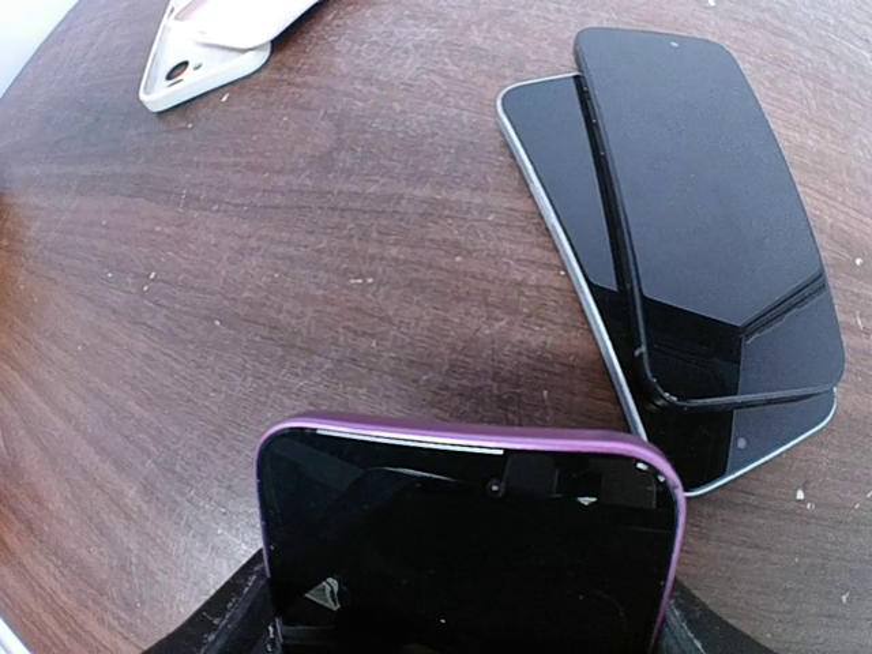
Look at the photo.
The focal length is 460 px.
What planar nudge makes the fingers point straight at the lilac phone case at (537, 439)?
1.4cm right, then 3.9cm up
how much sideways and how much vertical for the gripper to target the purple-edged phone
0.1cm left, then 2.1cm up
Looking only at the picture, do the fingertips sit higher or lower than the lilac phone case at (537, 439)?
lower
